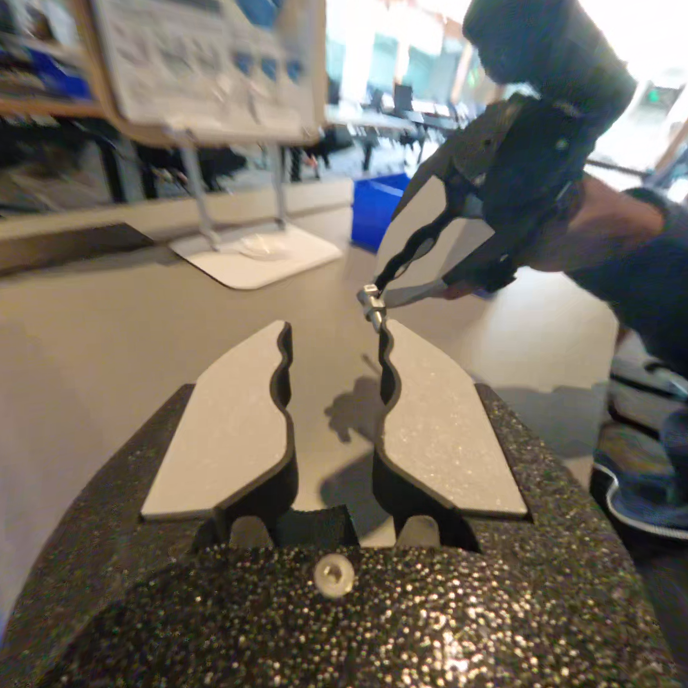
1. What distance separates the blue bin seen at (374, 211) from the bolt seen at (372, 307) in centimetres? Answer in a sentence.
The vector from the blue bin seen at (374, 211) to the bolt seen at (372, 307) has a length of 37.9cm.
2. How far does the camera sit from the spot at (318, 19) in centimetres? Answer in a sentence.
From the viewpoint of this photo, the spot at (318, 19) is 46.6cm away.
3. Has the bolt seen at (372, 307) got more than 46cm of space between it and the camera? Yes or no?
No.
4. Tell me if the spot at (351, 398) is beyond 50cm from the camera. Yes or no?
No.
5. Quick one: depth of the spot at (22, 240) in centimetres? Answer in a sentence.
The spot at (22, 240) has a depth from the camera of 42.9cm.
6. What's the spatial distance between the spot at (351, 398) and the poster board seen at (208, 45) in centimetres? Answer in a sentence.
Between the spot at (351, 398) and the poster board seen at (208, 45), the distance is 42.6cm.
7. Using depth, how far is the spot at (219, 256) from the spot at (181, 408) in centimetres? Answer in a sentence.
The distance separating the spot at (219, 256) and the spot at (181, 408) is roughly 44.4cm.
